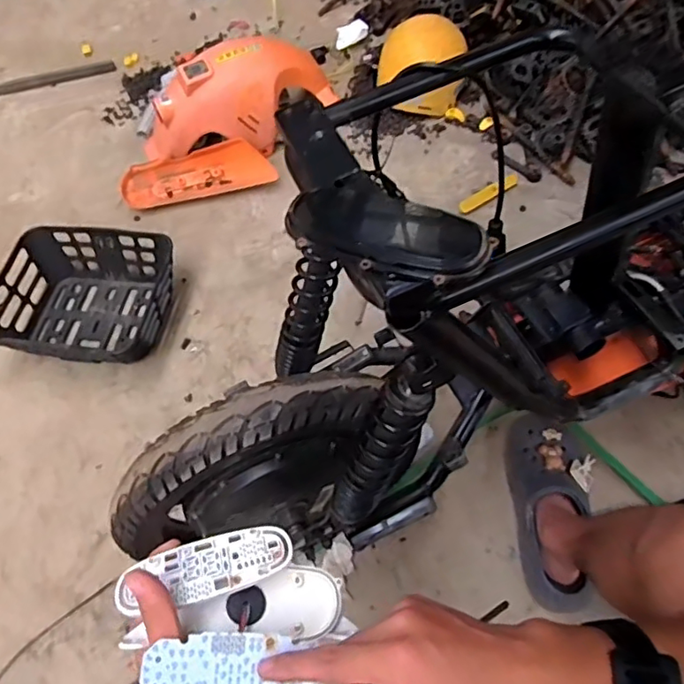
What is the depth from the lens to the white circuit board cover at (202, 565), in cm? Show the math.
Edge pixels: (114, 596), (292, 544)
Real size across the view ~ 12.5 cm
Size in pixels = sqrt((292 - 114)**2 + (596 - 544)**2) = 185 px
Focal length ~ 570 px
Distance = focal length * real size / size in pixels = 570 * 12.5 / 185 = 38.5 cm
